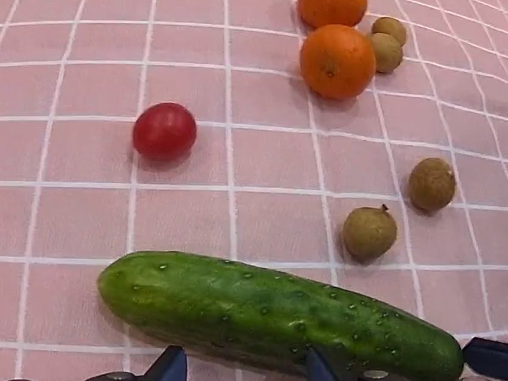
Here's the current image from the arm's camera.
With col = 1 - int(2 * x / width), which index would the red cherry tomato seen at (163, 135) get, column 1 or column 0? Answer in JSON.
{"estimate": "column 1"}
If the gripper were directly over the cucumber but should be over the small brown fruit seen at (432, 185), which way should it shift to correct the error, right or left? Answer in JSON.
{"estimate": "right"}
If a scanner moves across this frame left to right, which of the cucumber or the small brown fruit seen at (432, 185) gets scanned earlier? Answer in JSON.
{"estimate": "the cucumber"}
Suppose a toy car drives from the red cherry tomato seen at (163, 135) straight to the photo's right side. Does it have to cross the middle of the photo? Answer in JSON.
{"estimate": "yes"}
